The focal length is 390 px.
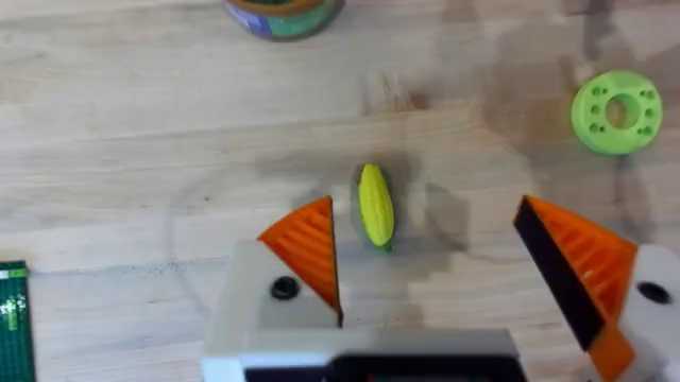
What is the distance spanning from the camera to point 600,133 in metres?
0.405

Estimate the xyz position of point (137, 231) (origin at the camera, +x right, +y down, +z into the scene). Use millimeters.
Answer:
(-214, 40, 416)

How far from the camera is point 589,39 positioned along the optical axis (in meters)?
0.423

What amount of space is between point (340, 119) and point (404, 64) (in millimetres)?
92

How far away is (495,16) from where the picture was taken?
42.2 centimetres

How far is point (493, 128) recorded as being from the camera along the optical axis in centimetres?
42.2

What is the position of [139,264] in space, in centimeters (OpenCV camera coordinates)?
(-21.2, 7.5, 41.7)

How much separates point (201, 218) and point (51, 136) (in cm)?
18.2

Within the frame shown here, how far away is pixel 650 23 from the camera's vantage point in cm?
42.4

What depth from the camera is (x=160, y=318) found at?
1.373 feet

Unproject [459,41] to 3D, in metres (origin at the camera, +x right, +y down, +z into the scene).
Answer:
(0.133, -0.167, 0.421)

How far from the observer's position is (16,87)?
41.3 centimetres

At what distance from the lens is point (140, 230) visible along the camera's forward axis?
41.6cm

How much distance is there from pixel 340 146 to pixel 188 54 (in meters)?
0.191

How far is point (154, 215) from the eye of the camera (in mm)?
416

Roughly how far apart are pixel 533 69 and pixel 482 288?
24.6cm

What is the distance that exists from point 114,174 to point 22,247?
0.411 ft

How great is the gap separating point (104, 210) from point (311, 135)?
23.7 cm
